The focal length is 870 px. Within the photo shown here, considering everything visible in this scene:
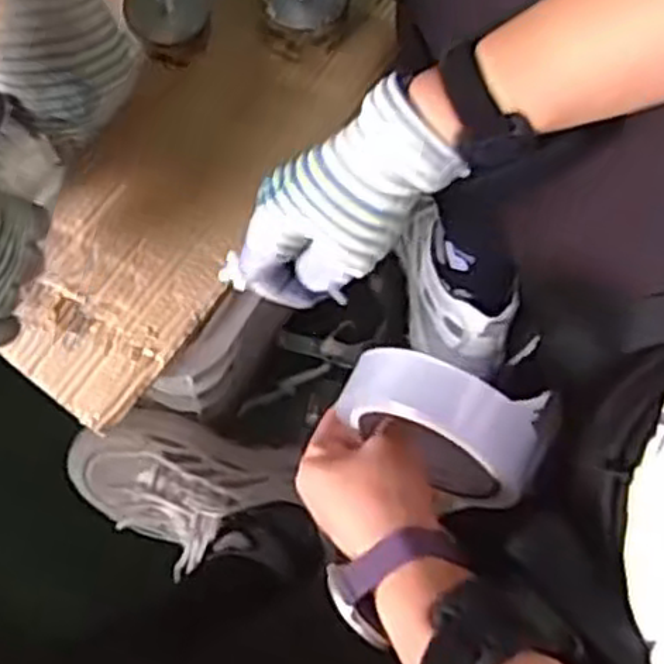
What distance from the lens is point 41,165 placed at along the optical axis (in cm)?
52.5

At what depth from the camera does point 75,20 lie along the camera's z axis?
0.533 m

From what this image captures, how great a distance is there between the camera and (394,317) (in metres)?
0.864

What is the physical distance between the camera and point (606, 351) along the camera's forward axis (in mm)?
539

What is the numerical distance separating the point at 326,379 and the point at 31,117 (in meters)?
0.431

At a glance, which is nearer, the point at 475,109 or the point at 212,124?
the point at 475,109

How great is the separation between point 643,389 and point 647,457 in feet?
0.163

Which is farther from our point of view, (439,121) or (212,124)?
(212,124)

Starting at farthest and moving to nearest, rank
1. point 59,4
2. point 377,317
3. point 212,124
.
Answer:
point 377,317 > point 212,124 > point 59,4

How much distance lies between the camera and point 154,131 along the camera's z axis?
1.934 ft

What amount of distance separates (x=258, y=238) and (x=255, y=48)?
0.653 feet

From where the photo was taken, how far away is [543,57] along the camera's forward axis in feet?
1.405

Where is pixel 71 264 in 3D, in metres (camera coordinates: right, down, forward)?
(-0.177, -0.045, 0.576)

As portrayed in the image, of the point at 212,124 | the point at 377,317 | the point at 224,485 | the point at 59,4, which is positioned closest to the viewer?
the point at 59,4

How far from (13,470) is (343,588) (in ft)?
1.597

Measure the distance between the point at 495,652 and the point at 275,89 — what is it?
36.7 cm

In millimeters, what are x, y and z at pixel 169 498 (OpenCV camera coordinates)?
(-136, 131, 741)

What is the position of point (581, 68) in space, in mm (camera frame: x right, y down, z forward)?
(118, -128, 427)

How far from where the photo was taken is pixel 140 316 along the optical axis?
57.0 cm

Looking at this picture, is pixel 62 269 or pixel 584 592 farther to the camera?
pixel 62 269

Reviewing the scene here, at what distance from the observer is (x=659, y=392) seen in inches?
18.24

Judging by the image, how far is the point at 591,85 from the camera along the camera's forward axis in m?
0.434

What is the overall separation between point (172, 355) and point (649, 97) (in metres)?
0.313
